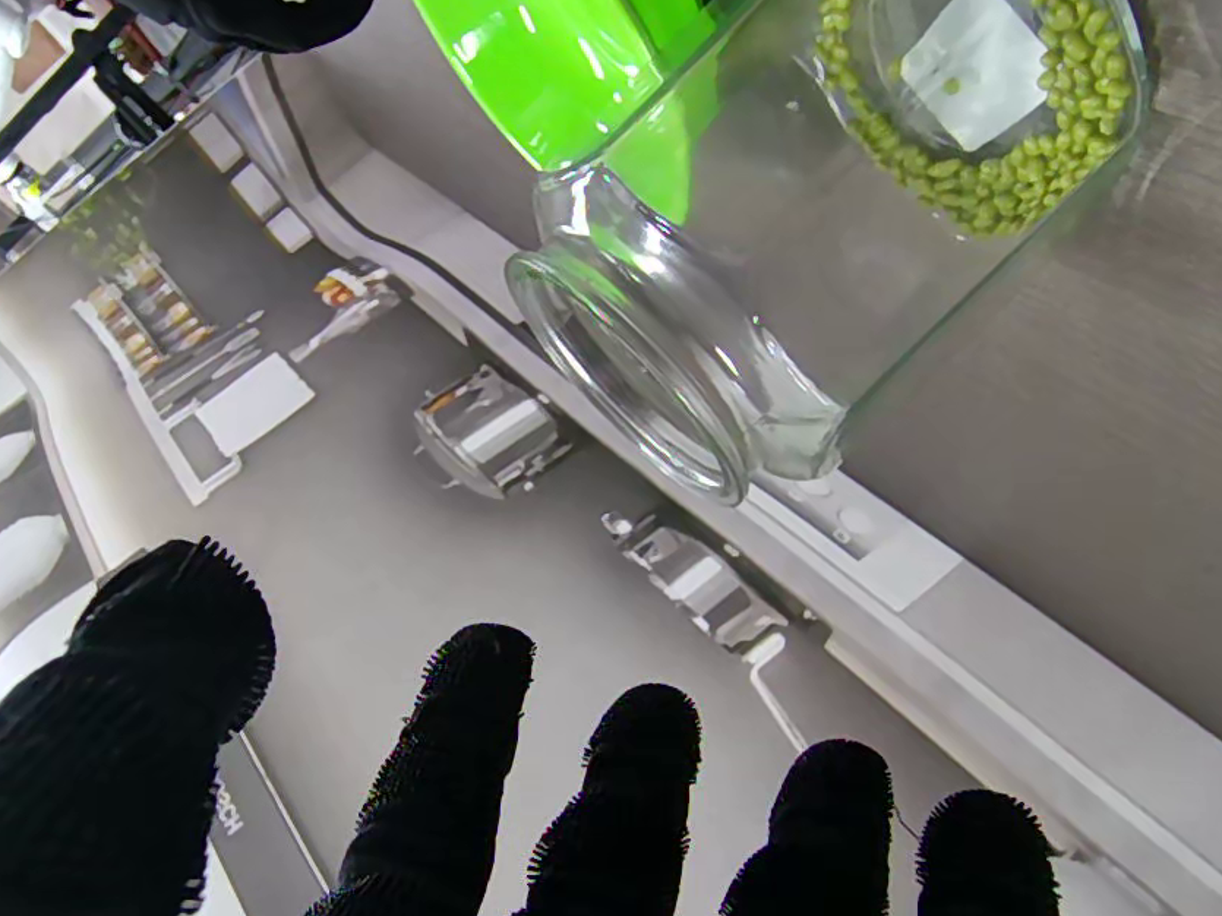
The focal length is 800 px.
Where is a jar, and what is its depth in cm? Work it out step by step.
Location: (818, 154)
Endpoints: (695, 49), (965, 299)
Size in pixels = √((965 − 695)² + (299 − 49)²) = 368 px
True size ≈ 9.2 cm
Depth = focal length × true size / size in pixels = 800 × 9.2 / 368 = 20.0 cm
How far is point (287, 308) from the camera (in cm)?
83.7
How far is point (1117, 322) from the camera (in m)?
0.263
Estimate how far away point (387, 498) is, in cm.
67.5
